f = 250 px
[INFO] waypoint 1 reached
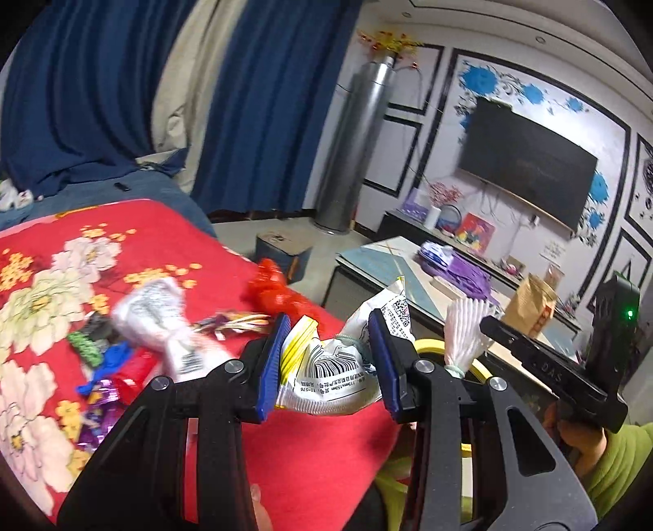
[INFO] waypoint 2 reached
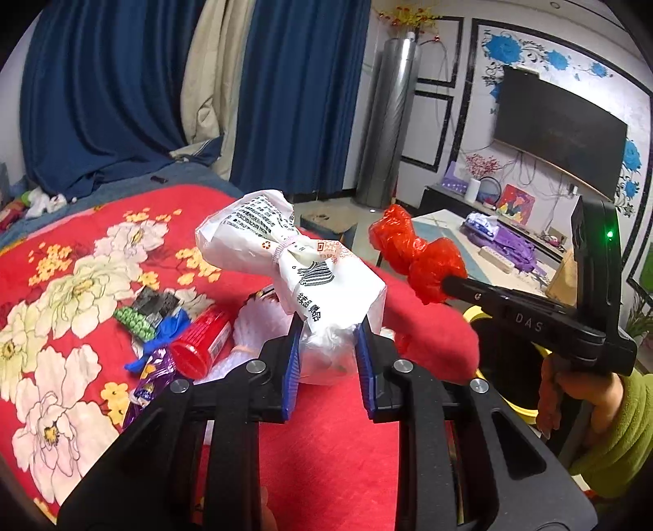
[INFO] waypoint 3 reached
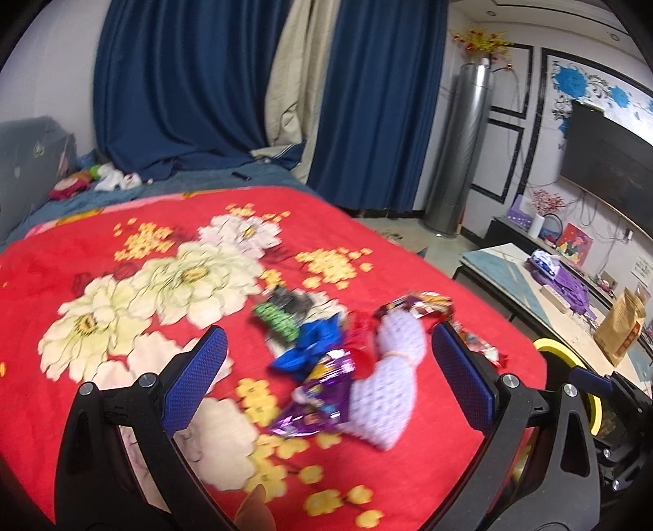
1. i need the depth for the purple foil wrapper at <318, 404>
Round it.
approximately 6 inches
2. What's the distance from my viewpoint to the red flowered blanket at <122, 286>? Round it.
approximately 9 inches
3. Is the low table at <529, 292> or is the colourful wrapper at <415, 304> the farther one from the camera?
the low table
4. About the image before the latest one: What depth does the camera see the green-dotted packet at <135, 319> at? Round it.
approximately 7 inches
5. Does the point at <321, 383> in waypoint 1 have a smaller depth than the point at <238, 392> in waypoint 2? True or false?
false
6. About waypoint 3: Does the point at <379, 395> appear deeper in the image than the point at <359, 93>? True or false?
false
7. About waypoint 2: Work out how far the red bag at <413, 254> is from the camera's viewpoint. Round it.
approximately 9 inches
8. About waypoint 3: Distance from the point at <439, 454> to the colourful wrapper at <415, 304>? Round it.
approximately 7 inches
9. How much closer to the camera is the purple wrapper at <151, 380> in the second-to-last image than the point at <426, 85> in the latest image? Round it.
61 inches
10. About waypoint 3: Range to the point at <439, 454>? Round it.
approximately 6 inches
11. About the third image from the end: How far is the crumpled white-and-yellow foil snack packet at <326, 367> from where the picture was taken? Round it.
approximately 4 inches
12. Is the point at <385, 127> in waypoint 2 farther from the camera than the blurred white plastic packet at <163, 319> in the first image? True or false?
true
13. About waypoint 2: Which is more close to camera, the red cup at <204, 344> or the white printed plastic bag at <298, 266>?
the white printed plastic bag
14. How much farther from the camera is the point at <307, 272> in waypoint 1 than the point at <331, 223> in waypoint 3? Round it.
46 inches
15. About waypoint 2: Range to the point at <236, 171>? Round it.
approximately 68 inches
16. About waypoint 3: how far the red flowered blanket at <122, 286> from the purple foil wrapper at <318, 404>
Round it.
approximately 11 inches
